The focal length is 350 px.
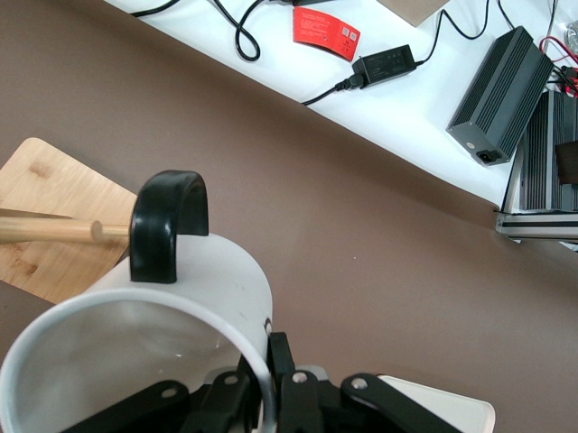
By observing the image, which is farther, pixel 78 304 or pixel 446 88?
pixel 446 88

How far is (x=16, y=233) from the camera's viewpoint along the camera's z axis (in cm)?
14.9

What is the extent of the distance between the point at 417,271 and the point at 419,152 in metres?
0.216

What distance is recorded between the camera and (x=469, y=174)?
26.92 inches

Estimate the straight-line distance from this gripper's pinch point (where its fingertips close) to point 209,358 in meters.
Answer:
0.063

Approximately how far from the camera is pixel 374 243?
0.593m

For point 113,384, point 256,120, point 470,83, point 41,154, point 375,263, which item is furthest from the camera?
point 470,83

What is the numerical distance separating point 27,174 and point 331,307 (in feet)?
1.476

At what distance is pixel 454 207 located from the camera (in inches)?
25.96

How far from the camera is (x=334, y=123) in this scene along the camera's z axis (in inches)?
22.53

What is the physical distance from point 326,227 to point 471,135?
1.099ft

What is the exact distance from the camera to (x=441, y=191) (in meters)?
0.649

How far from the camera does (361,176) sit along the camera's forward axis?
587 mm

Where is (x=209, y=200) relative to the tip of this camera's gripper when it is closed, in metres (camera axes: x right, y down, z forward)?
(-0.107, -0.090, 0.330)

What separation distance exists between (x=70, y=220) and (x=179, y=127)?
36.3 cm

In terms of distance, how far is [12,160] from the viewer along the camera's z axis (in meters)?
0.405

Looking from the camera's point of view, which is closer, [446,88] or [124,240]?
[124,240]

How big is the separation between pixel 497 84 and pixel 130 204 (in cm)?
66.0

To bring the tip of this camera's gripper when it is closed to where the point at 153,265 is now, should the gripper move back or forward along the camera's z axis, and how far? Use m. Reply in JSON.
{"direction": "back", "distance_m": 0.047}

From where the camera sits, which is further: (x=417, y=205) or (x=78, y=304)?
(x=417, y=205)

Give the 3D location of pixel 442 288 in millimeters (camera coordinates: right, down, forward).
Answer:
(277, 126, 644)

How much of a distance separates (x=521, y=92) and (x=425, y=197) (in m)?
0.284

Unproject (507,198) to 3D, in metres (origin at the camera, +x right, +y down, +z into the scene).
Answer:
(0.449, -0.047, 0.725)

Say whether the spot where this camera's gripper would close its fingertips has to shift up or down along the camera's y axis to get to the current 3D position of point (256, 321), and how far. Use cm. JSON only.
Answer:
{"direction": "up", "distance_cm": 2.2}

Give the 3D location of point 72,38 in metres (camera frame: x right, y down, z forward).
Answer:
(-0.278, -0.231, 0.440)

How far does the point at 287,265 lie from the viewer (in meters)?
0.535

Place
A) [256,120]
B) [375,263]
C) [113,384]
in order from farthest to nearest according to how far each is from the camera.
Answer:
[375,263]
[256,120]
[113,384]
